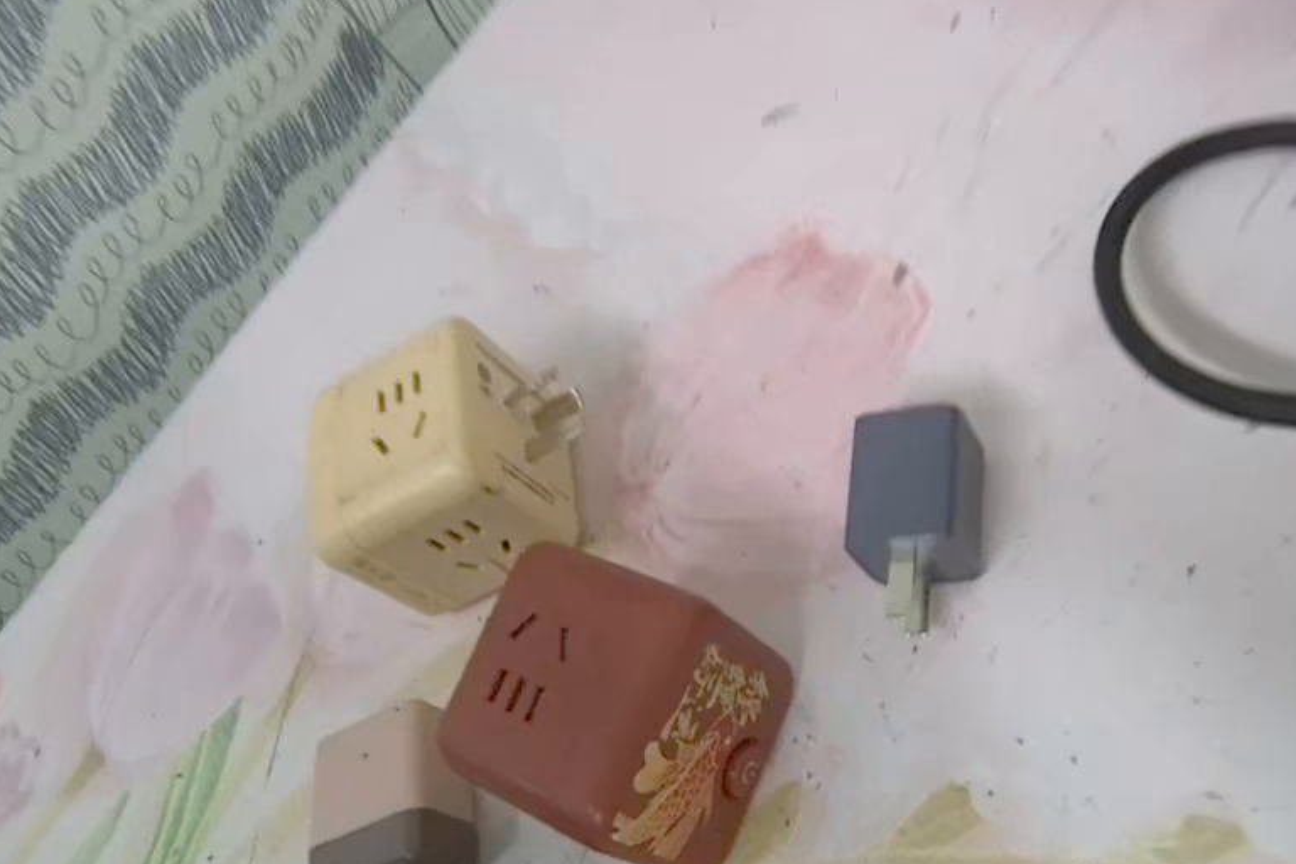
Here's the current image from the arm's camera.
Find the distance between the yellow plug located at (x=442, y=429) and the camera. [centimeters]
Around 30.8 centimeters
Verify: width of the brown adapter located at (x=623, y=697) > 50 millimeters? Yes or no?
Yes
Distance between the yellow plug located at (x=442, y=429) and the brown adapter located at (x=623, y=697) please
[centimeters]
Around 10.2 centimeters
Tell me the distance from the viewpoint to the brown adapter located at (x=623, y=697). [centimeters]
Around 24.8 centimeters
